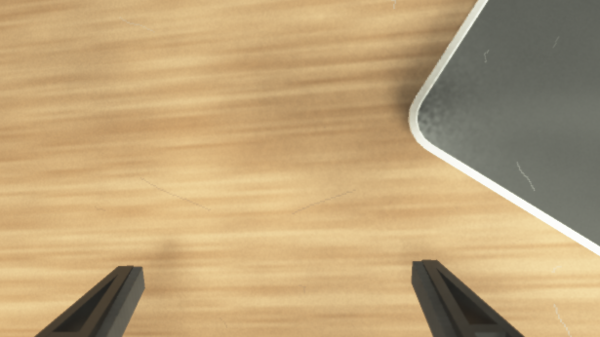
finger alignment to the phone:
right 80 millimeters and up 48 millimeters
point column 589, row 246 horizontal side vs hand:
right
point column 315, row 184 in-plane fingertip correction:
right 11 millimeters and up 13 millimeters
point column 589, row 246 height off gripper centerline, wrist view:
up 4 millimeters
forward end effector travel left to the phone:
18 millimeters
